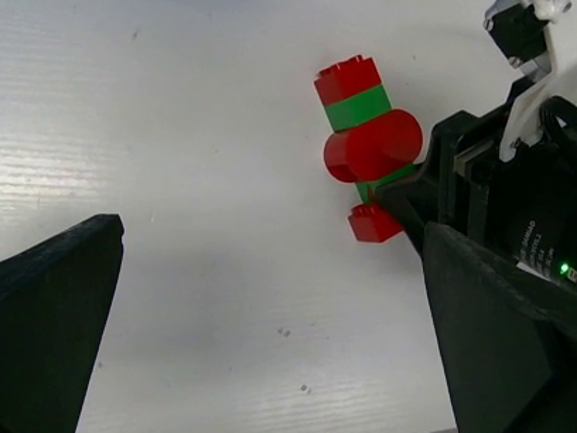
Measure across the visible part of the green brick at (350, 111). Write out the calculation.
Actual size ≈ 4.0 cm
Edge pixels: (330, 120), (386, 98)
Apparent size = √((386 - 330)² + (120 - 98)²) = 60 px
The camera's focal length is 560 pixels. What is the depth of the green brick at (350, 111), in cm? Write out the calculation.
Depth = focal length × actual size / apparent size = 560 × 4.0 / 60 = 37.3 cm
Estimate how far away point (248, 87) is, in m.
0.368
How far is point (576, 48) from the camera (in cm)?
22.3
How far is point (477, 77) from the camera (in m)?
0.448
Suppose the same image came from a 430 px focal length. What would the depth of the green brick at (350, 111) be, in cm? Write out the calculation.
Depth = focal length × actual size / apparent size = 430 × 4.0 / 60 = 28.7 cm
